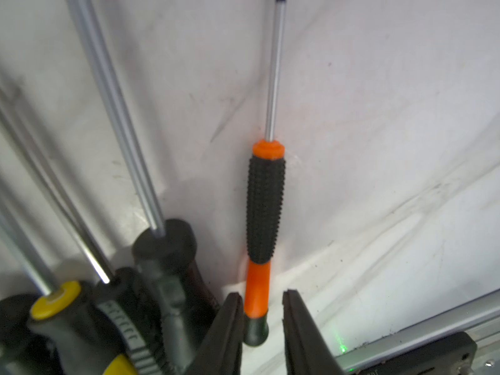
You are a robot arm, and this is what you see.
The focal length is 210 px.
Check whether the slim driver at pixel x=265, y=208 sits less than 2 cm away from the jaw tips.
no

